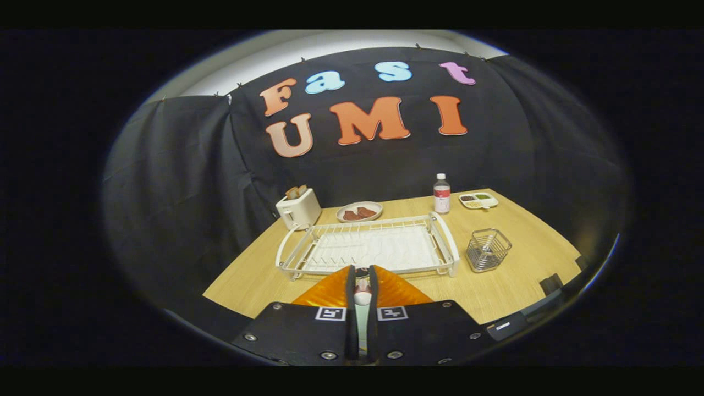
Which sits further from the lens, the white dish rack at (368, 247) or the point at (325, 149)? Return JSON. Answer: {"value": "point at (325, 149)"}
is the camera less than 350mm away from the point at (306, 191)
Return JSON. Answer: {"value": false}
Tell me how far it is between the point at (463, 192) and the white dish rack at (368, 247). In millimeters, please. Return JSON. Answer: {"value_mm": 596}
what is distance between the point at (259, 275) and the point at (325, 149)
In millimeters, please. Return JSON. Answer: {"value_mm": 697}
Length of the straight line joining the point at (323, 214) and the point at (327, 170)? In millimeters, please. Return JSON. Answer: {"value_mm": 259}
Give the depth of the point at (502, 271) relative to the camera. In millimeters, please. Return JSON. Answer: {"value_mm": 305}
